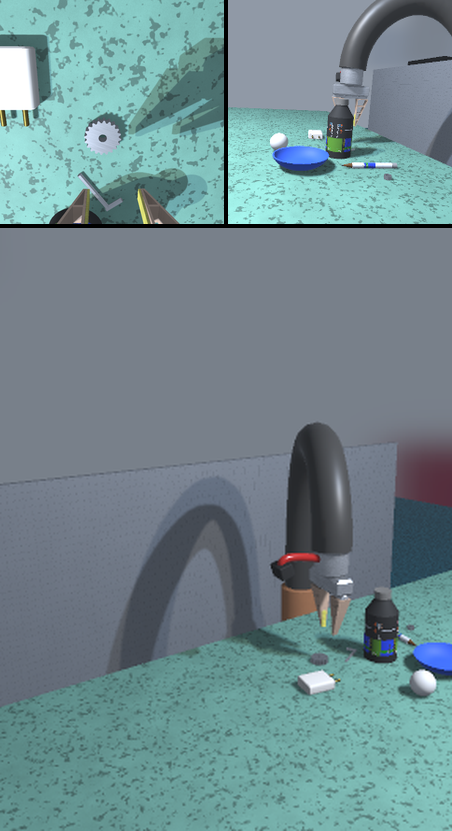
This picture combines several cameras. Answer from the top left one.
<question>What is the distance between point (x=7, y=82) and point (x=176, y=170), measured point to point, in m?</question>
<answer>0.169 metres</answer>
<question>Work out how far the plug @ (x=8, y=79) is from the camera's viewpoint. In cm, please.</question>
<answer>15.0 centimetres</answer>
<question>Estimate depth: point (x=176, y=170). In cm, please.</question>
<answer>20.0 centimetres</answer>
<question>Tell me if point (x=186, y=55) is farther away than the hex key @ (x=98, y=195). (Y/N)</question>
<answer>N</answer>
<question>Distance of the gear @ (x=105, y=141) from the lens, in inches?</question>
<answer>7.0 inches</answer>
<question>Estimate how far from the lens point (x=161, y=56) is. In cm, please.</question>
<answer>16.9 centimetres</answer>
